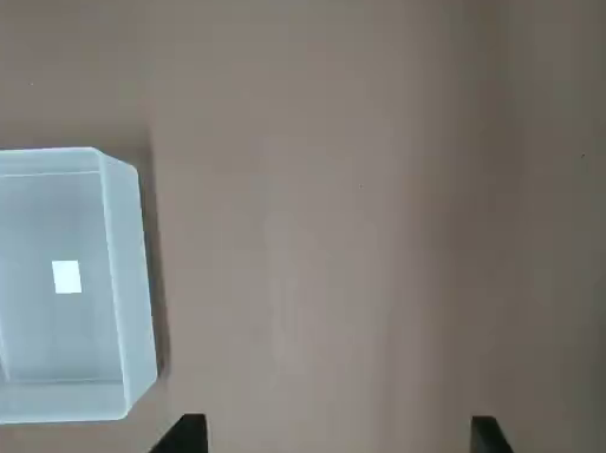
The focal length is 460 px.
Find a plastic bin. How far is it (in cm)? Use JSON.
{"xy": [63, 287], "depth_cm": 62.9}
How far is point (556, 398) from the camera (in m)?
0.65
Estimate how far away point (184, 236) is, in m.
0.62
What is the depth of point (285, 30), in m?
0.59
